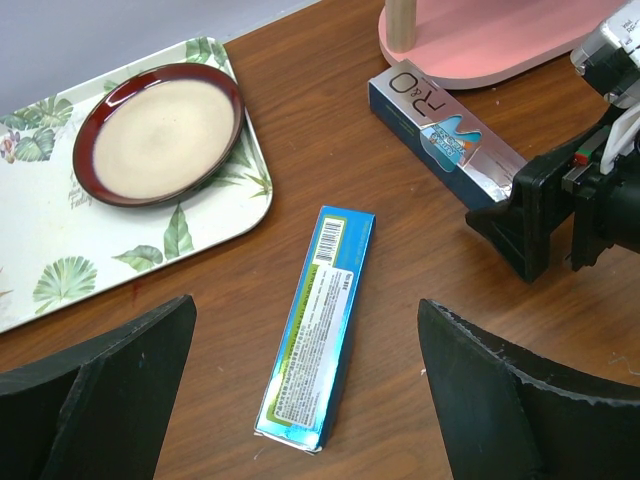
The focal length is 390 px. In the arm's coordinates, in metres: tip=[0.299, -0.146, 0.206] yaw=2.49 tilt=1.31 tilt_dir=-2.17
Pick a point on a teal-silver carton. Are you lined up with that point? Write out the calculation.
Teal-silver carton: pixel (303, 394)
Where the gripper would land if lowered straight down: (361, 375)
Offset right in the image ≈ -0.038 m
Offset up in the image ≈ -0.016 m
Image right, in the arm's axes = (cos(yaw), sin(yaw)) = (cos(2.49), sin(2.49)) = (-0.795, 0.606)
Image up, in the arm's axes = (-sin(yaw), cos(yaw)) = (-0.606, -0.795)
Move = offset right · image right + offset up · image up = -0.038 · (-0.795, 0.606) + (-0.016) · (-0.606, -0.795) = (0.040, -0.010) m
Goal = tip + move = (0.299, -0.146) + (0.040, -0.010) = (0.339, -0.156) m
Length of the move = √(0.040² + (-0.010)²) = 0.041 m
Lined up (within 0.02 m)? 0.041 ≥ 0.02, so no
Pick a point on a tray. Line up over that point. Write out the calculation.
Tray: pixel (70, 247)
Where the gripper would land if lowered straight down: (361, 375)
Offset right in the image ≈ -0.305 m
Offset up in the image ≈ 0.138 m
Image right, in the arm's axes = (cos(yaw), sin(yaw)) = (cos(2.49), sin(2.49)) = (-0.795, 0.606)
Image up, in the arm's axes = (-sin(yaw), cos(yaw)) = (-0.606, -0.795)
Move = offset right · image right + offset up · image up = -0.305 · (-0.795, 0.606) + 0.138 · (-0.606, -0.795) = (0.159, -0.295) m
Goal = tip + move = (0.299, -0.146) + (0.159, -0.295) = (0.458, -0.441) m
Length of the move = √(0.159² + (-0.295)²) = 0.335 m
Lined up before moving (within 0.02 m)? 0.335 ≥ 0.02, so no
